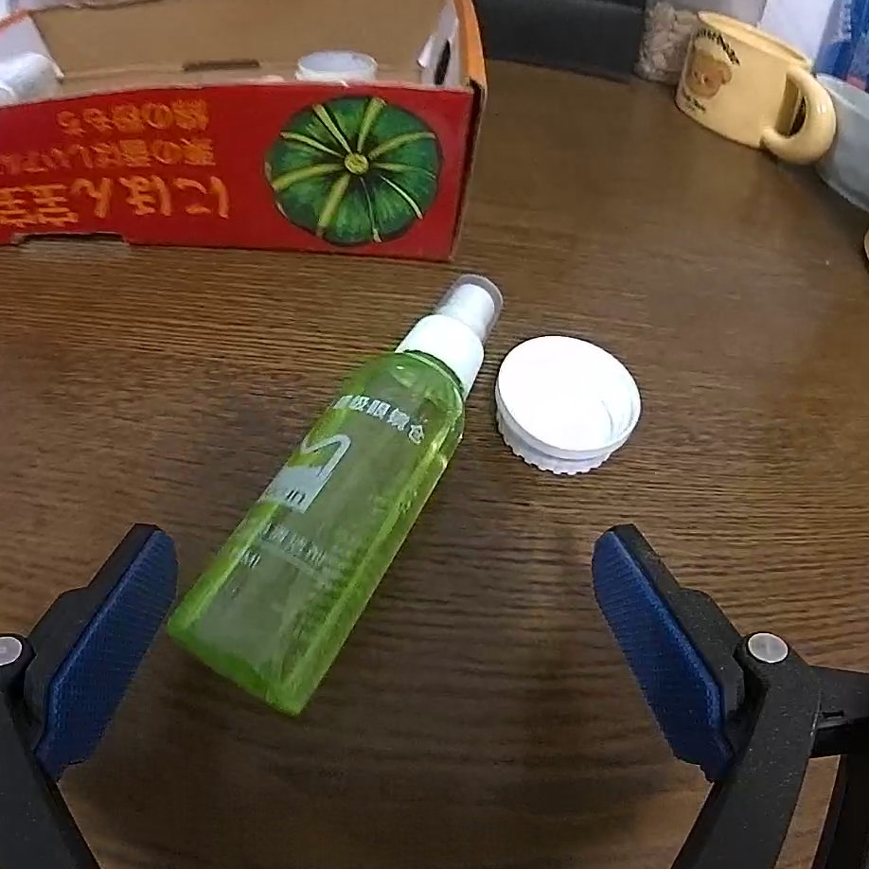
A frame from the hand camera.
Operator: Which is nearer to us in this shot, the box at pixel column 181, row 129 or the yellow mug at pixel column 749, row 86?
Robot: the box
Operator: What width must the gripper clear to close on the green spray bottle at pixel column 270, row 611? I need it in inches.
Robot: 1.1 in
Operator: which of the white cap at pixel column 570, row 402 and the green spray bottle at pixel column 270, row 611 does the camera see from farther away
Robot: the white cap
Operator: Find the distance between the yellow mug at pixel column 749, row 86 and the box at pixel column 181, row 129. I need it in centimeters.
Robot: 35.6 cm
